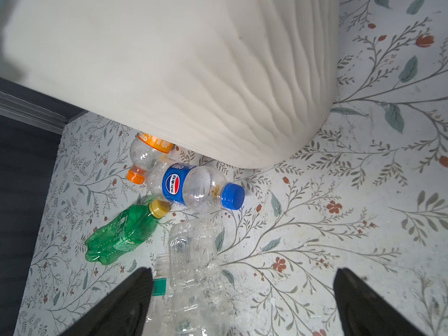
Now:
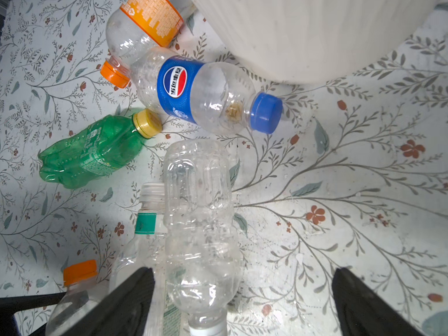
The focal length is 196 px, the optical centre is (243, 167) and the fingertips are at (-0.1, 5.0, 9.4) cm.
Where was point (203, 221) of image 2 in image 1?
[202, 279]
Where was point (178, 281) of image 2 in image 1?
[181, 329]
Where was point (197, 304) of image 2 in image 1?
out of view
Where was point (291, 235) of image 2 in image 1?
[265, 283]
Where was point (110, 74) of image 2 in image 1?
[132, 177]
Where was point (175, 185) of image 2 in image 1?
[175, 256]
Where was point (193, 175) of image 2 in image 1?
[190, 245]
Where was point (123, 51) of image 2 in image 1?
[141, 161]
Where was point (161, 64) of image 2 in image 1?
[164, 172]
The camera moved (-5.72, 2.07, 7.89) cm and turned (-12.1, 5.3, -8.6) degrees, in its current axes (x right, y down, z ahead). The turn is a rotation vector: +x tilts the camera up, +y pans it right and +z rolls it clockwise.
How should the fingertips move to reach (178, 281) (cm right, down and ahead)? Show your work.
Same point in image 1: (181, 329)
Lens distortion: small
With the camera's turn undone = (181, 329) rotated by (12.1, -5.3, 8.6) degrees = (151, 263)
Disparity in x = 151 - 178 = -27 px
Pixels from centre = 151 - 243 = -92 px
Depth = (focal length * move right - pixels from centre * move ahead) / disparity = (196 * (-5.72) - (-92) * 7.89) / (-27) = (-1121.12 - (-725.88)) / (-27) = -395.24 / (-27) = 14.6 cm
Right of the camera: about -4.9 cm
Down from the camera: about 8.0 cm
From the fingertips = (right, down, depth) - fingertips = (-4.9, 8.0, 14.6) - (-0.1, 5.0, 9.4) = (-4.8, 3.0, 5.2) cm
Is that point where the fingertips would close? no
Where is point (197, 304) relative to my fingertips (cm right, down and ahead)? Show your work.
Same point in image 1: out of view, so can't triangulate
Estimated depth: about 14.6 cm
Right of the camera: about -3.5 cm
Down from the camera: about 9.6 cm
From the fingertips = (right, down, depth) - fingertips = (-3.5, 9.6, 14.6) - (-0.1, 5.0, 9.4) = (-3.4, 4.6, 5.2) cm
Is that point where the fingertips would close? no
